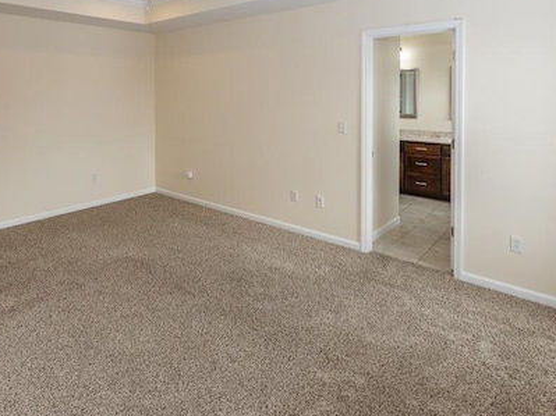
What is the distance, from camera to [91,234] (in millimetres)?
4528

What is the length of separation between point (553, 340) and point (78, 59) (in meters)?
5.48

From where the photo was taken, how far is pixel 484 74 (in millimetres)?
3404

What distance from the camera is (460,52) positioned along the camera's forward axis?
347 centimetres

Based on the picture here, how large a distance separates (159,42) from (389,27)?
3499 mm

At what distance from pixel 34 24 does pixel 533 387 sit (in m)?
5.57

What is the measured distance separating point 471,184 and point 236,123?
2.72m

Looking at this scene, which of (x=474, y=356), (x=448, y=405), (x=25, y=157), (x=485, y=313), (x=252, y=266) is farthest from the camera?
(x=25, y=157)

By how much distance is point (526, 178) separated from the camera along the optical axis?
3.38m

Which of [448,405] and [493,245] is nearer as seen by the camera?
[448,405]

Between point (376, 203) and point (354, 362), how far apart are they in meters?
2.39

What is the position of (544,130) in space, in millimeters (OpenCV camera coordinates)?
(1871, -569, 3246)

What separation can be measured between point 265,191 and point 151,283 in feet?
6.63

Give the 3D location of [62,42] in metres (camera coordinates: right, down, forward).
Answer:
(-2.69, -2.06, 4.84)

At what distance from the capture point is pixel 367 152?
4.19 meters

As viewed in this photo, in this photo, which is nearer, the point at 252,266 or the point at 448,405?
the point at 448,405

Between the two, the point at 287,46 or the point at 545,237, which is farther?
the point at 287,46

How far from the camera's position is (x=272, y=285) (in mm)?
3530

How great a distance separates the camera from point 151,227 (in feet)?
15.9

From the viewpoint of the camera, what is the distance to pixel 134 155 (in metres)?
6.03

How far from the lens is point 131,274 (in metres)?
3.59

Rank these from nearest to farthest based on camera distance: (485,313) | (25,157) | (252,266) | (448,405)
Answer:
(448,405) < (485,313) < (252,266) < (25,157)

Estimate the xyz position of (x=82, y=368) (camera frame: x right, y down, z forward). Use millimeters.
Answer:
(-1108, 905, 2348)
